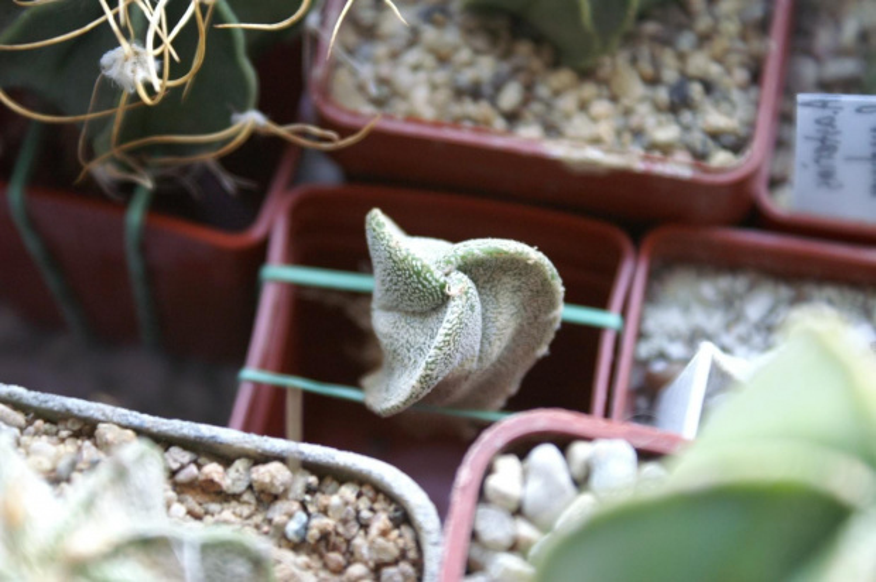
<question>Let me know the depth of the red plastic pot at [341, 338]. (Unit: millimetres) Just the number.</question>
<answer>271</answer>
<question>What is the distance between the small stone at [546, 486] and the white speckled cactus at [457, 318], measured point to point? (Unit: millimetres) Just the number.</question>
<answer>26</answer>
<question>Estimate the real-world distance between the red plastic pot at [341, 338] and the green rubber band at [368, 287]. (Unit: millimetres) Just the number.</question>
<answer>29</answer>
<question>Quick check: how far is the point at [782, 466] from the point at [472, 262]? (Unit: millimetres) Just the number.</question>
<answer>71</answer>
<question>As seen in the photo, which lies farther from the camera: the green rubber band at [368, 287] or the point at [782, 466]?</question>
<answer>green rubber band at [368, 287]</answer>
<question>Depth to the small stone at [546, 486], please. (Unit: millimetres) Just the number.</question>
<answer>196</answer>
